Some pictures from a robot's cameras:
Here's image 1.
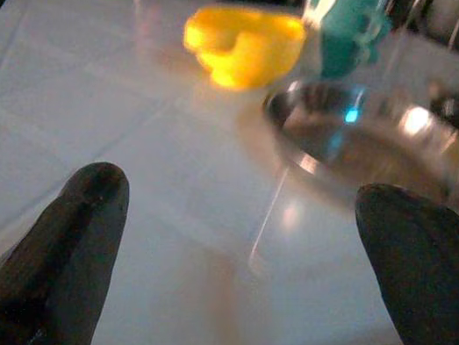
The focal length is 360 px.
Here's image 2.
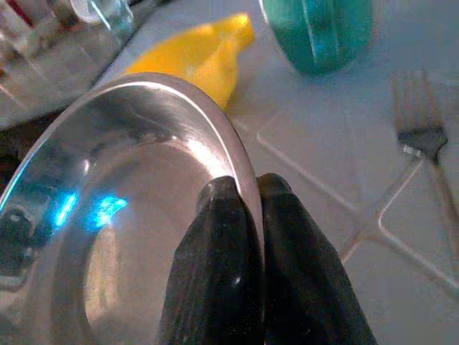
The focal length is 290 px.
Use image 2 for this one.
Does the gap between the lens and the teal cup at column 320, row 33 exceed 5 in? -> Yes.
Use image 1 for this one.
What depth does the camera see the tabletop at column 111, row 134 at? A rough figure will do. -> About 10 in.
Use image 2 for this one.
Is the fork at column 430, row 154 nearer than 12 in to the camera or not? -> Yes.
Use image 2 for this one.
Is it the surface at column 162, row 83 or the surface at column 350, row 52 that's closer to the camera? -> Pretty sure it's the surface at column 162, row 83.
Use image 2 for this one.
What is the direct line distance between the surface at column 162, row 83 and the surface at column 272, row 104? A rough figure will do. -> approx 5 in
